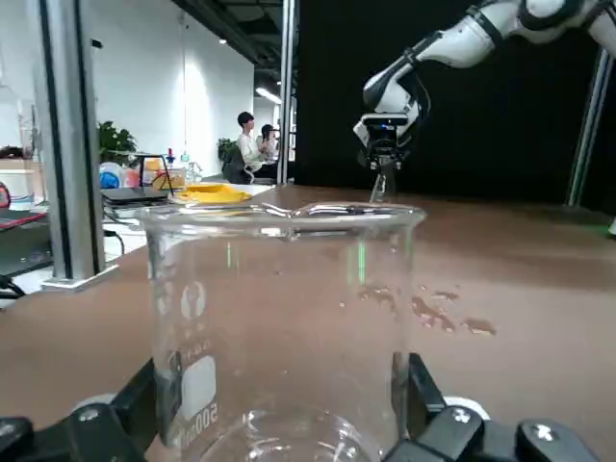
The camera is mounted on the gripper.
**Question:** Looking at this photo, is the surface at (x=204, y=414) or the surface at (x=180, y=171) farther from where the picture was taken?
[A] the surface at (x=180, y=171) [B] the surface at (x=204, y=414)
**Answer:** [A]

**Question:** How distant is the surface at (x=420, y=30) from the surface at (x=455, y=122)?
[A] 1.13 metres [B] 0.64 metres [C] 0.37 metres [D] 1.99 metres
**Answer:** [C]

**Question:** Length of the straight line joining the surface at (x=79, y=299) and the surface at (x=180, y=171)?
[A] 1.79 metres [B] 3.55 metres [C] 0.91 metres [D] 7.02 metres
**Answer:** [C]

**Question:** Of the two, the surface at (x=79, y=299) and the surface at (x=455, y=122), which one is farther back?
[A] the surface at (x=455, y=122) [B] the surface at (x=79, y=299)
**Answer:** [A]

**Question:** The surface at (x=289, y=38) or the surface at (x=380, y=399): which one is farther away from the camera?
[A] the surface at (x=289, y=38) [B] the surface at (x=380, y=399)
**Answer:** [A]

**Question:** Give me the range from the camera to the surface at (x=420, y=30).
[A] 5.80 metres [B] 2.83 metres [C] 1.38 metres
**Answer:** [C]

**Question:** The surface at (x=289, y=38) and the surface at (x=204, y=414): distance?
[A] 1.53 metres [B] 0.85 metres [C] 0.26 metres [D] 0.47 metres
**Answer:** [A]

